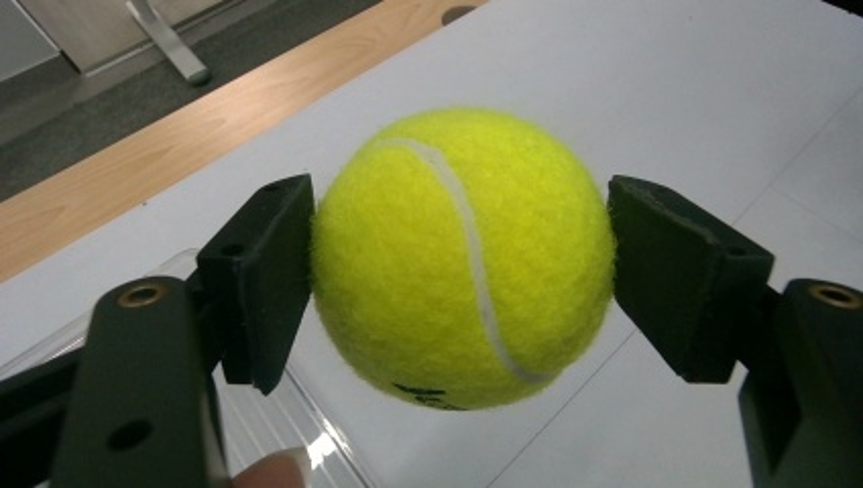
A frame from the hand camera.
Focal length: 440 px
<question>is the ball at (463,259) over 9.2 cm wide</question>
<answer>No.</answer>
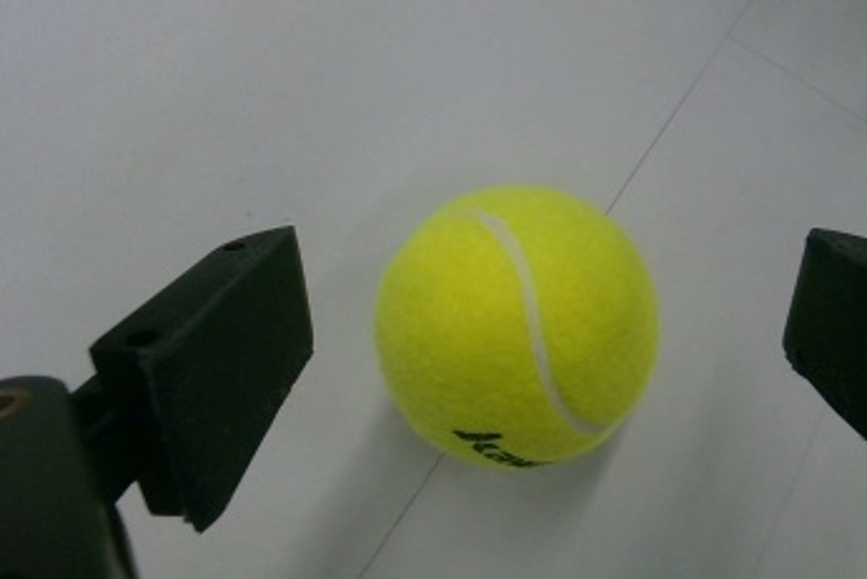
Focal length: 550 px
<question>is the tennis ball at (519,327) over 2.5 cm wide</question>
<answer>Yes.</answer>
